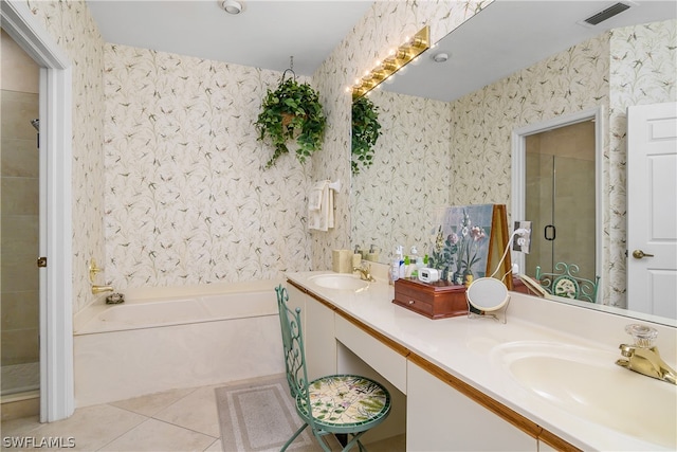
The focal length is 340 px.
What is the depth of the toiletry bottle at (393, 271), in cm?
184.7
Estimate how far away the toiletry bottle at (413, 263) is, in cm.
184.4
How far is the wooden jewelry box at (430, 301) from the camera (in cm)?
129.5
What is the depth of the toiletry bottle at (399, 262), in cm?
190.2
